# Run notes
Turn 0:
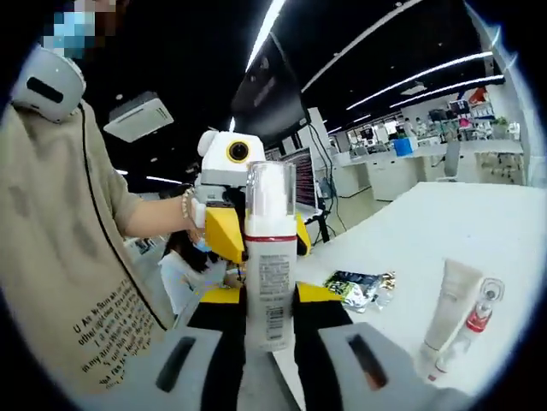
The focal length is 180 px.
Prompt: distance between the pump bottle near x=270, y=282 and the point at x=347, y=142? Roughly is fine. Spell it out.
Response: Five thousand seven hundred ninety-four millimetres

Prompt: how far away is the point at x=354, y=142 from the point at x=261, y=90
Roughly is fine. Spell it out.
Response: Five thousand two hundred eighty-one millimetres

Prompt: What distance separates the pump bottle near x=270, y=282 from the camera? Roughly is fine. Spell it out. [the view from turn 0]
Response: Ninety-two millimetres

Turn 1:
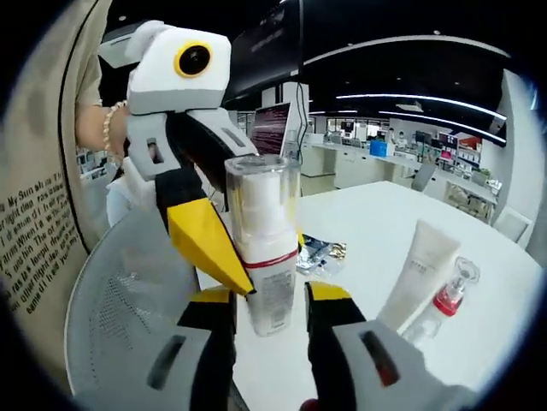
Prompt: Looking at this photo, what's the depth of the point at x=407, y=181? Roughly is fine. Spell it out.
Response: Two thousand six hundred sixty-eight millimetres

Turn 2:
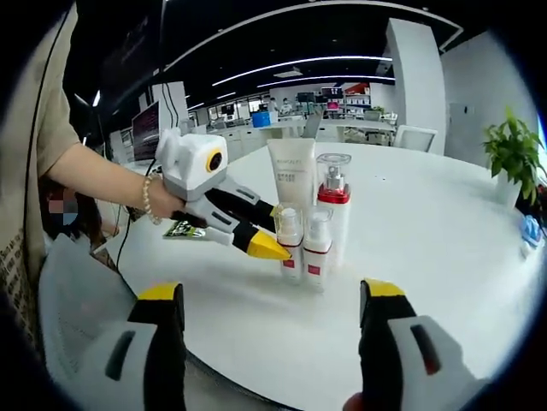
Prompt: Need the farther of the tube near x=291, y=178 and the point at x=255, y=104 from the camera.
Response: The point at x=255, y=104

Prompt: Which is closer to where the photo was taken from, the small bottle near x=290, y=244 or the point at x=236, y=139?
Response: The small bottle near x=290, y=244

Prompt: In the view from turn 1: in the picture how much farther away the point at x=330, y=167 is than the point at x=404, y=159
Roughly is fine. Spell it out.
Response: One thousand two hundred twenty-four millimetres

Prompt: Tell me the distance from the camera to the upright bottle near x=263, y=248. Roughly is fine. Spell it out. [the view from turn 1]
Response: Sixty-nine millimetres

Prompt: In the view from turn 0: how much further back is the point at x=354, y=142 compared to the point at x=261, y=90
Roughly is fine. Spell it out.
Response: Four thousand three hundred forty-five millimetres

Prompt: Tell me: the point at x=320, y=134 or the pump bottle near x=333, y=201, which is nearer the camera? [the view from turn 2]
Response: The pump bottle near x=333, y=201

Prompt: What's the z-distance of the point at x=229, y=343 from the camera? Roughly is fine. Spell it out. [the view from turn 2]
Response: One hundred sixty-six millimetres

